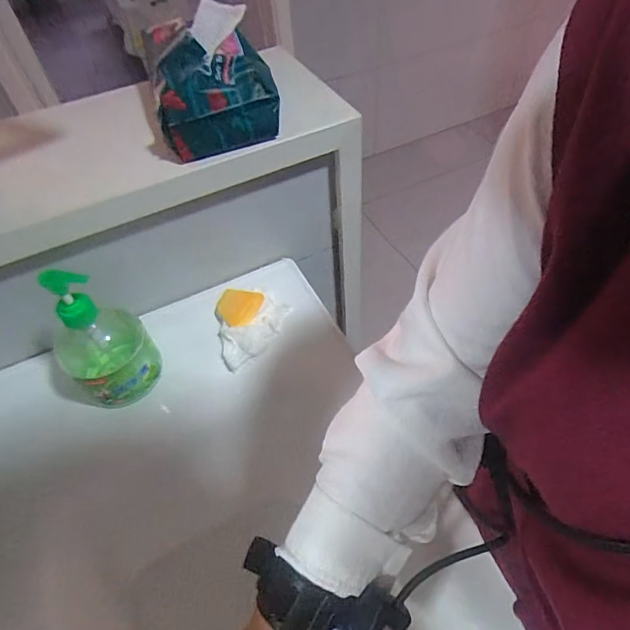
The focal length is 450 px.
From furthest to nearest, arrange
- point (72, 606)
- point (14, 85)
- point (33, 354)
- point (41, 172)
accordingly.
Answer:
1. point (14, 85)
2. point (33, 354)
3. point (41, 172)
4. point (72, 606)

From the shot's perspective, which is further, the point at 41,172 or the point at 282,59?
the point at 282,59

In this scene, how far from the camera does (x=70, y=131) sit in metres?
0.505

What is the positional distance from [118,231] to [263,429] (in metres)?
0.261

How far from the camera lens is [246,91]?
1.407ft

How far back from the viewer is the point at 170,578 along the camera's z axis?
468 mm

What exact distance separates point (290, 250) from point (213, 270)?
0.105 metres

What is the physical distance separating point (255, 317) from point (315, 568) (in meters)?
0.316

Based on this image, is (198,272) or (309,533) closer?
(309,533)

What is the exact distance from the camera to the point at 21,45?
1326 millimetres

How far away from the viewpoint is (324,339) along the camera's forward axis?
0.536 meters

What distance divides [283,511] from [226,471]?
0.079 m

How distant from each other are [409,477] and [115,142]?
0.472 meters

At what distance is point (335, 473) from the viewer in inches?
11.56

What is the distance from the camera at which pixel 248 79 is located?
17.24 inches

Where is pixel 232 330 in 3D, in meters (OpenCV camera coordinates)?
(-0.096, 0.018, 0.528)

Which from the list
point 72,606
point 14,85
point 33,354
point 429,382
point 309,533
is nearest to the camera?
point 429,382

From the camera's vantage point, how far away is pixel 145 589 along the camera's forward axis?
0.458 m

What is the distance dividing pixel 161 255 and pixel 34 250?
0.440 ft

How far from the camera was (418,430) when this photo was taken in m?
0.278

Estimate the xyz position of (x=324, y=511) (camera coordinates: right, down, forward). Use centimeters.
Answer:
(0.6, 12.7, 28.9)

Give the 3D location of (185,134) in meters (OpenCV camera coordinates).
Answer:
(-0.122, -0.171, 0.431)

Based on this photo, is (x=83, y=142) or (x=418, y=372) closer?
(x=418, y=372)
